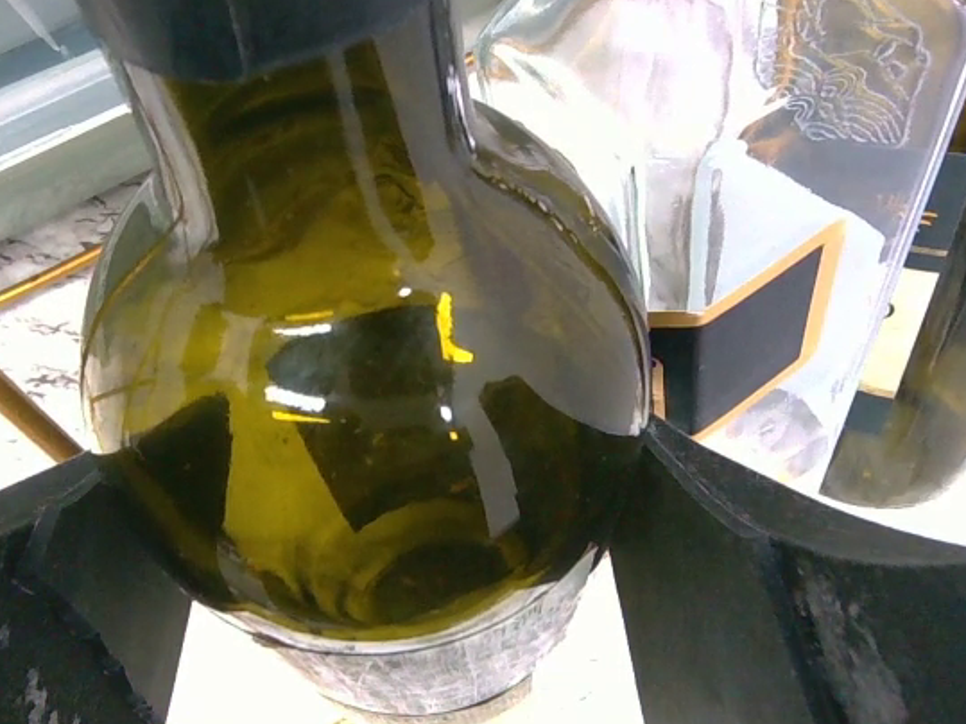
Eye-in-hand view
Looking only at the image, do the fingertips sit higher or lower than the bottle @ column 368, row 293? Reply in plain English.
The fingertips are lower in the image.
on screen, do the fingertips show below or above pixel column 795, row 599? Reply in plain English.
In the picture, the fingertips are above pixel column 795, row 599.
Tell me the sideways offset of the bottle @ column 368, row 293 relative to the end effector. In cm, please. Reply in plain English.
0.2 centimeters left to line up with the bottle @ column 368, row 293.
